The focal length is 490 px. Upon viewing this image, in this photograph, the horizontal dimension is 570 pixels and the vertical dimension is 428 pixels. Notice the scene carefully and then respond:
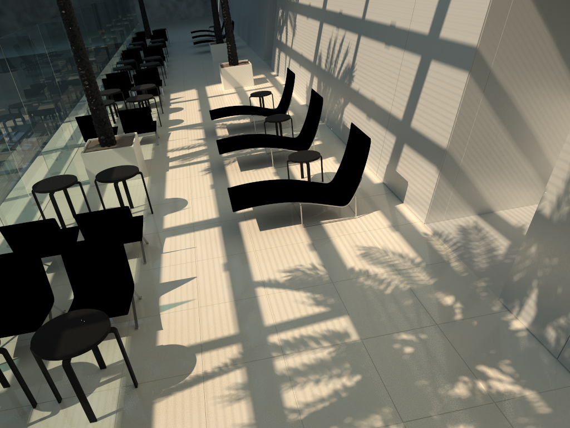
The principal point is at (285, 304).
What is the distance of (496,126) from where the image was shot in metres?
6.29

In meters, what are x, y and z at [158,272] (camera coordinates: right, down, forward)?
(-1.70, -0.43, 6.55)

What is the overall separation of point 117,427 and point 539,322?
4099 mm

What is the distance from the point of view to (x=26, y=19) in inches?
1496

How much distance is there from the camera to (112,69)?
16145 millimetres

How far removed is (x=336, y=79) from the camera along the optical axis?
1070 centimetres

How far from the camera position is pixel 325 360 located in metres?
4.80

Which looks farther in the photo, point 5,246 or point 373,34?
point 373,34

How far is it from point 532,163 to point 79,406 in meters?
6.44

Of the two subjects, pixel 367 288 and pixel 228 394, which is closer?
pixel 228 394

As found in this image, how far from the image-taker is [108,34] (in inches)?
708

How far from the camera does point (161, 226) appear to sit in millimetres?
7729

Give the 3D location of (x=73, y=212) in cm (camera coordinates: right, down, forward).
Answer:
(-362, -157, 830)

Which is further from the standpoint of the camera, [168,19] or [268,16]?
[168,19]

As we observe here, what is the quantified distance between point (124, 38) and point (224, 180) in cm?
1555

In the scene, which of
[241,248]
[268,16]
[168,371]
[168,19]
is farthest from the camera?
[168,19]

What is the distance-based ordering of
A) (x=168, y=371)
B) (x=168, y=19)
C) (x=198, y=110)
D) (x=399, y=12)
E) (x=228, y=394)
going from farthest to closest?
1. (x=168, y=19)
2. (x=198, y=110)
3. (x=399, y=12)
4. (x=168, y=371)
5. (x=228, y=394)

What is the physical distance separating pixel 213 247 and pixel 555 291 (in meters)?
4.37

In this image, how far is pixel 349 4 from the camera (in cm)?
986

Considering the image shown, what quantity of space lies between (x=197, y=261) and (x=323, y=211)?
2.20 metres

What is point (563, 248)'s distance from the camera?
442 centimetres

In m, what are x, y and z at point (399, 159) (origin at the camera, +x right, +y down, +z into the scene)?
(1.81, -2.28, 7.66)

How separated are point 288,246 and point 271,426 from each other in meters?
3.21
